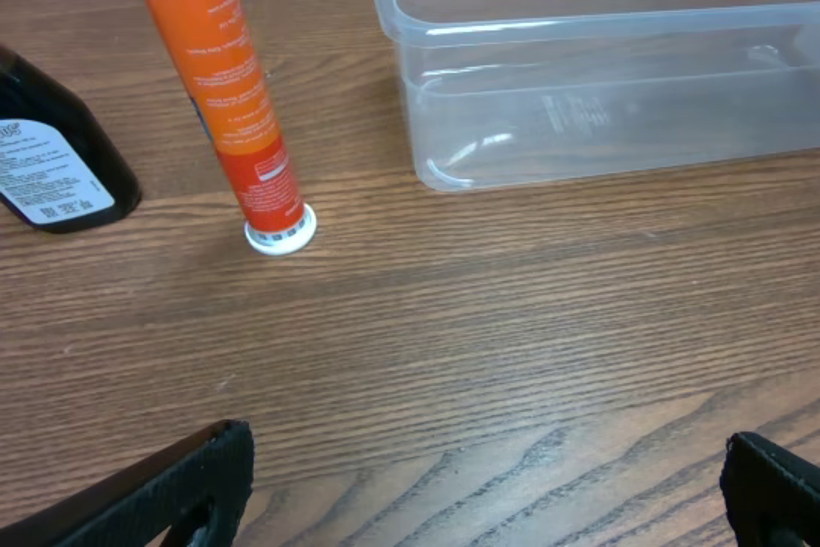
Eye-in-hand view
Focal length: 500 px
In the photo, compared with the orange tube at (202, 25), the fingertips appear lower.
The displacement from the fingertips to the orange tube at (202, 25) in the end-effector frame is 0.089 m to the left, 0.075 m up and 0.103 m forward.
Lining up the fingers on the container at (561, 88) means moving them 0.034 m to the right and 0.050 m up.
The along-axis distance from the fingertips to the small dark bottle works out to 0.148 m.
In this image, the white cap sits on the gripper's left.
